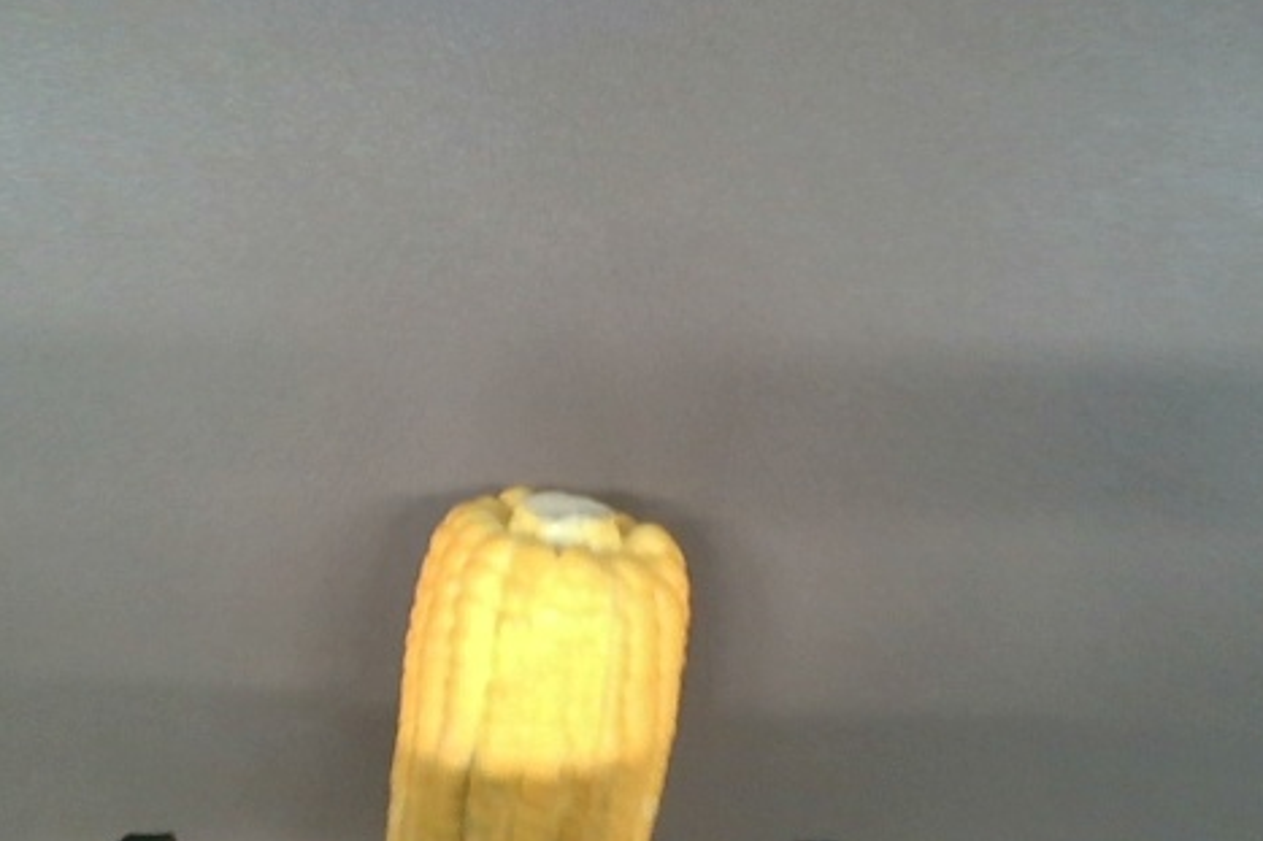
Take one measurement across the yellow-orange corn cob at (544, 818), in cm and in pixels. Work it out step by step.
Actual size ~ 4.6 cm
Endpoints: (394, 802), (650, 830)
Size in the image = sqrt((650 - 394)**2 + (830 - 802)**2) = 258 px
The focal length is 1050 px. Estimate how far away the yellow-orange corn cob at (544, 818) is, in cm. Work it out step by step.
Distance = focal length * actual size / size in the image = 1050 * 4.6 / 258 = 18.7 cm
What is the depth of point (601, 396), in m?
0.207
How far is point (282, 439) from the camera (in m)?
0.211
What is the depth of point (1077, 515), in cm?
20.7
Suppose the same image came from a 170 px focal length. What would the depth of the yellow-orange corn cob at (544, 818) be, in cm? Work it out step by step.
Distance = focal length * actual size / size in the image = 170 * 4.6 / 258 = 3.0 cm
